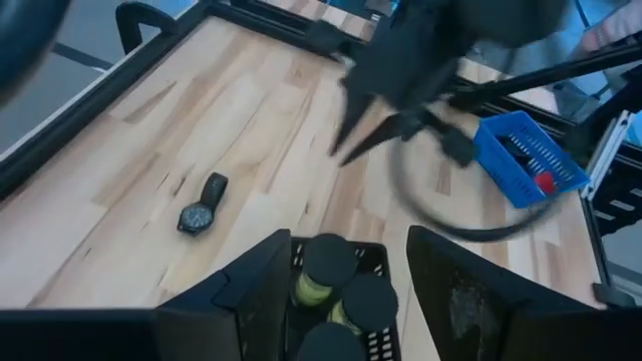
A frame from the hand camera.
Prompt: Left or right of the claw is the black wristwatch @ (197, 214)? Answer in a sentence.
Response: The black wristwatch @ (197, 214) lies to the gripper's left.

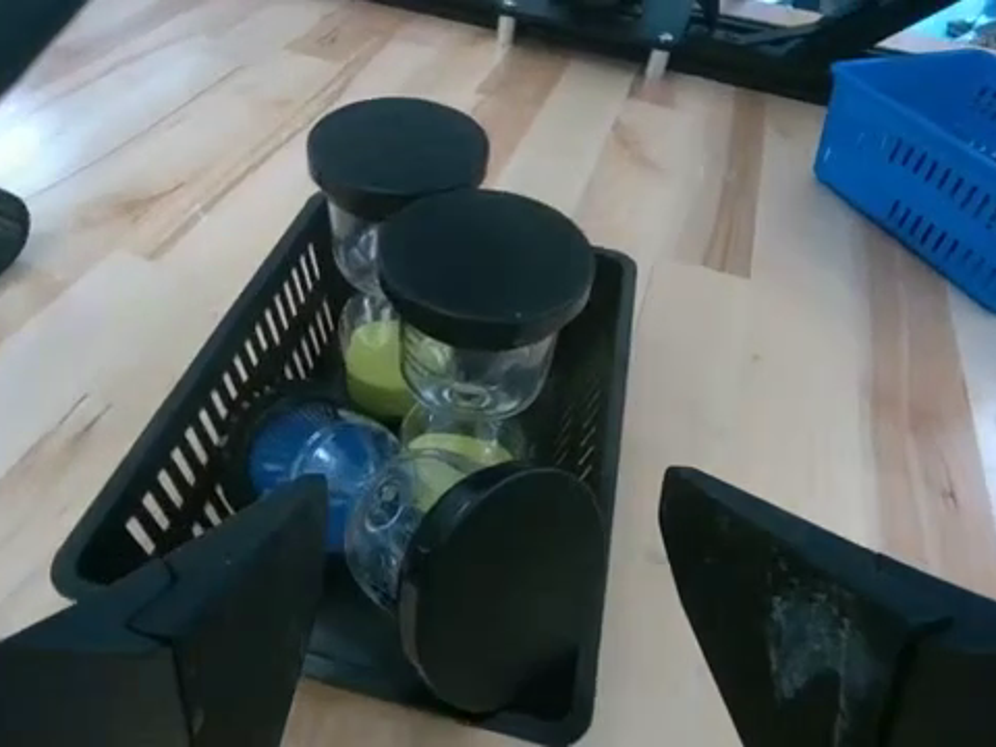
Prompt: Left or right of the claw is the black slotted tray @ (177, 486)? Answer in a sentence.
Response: The black slotted tray @ (177, 486) lies to the gripper's left.

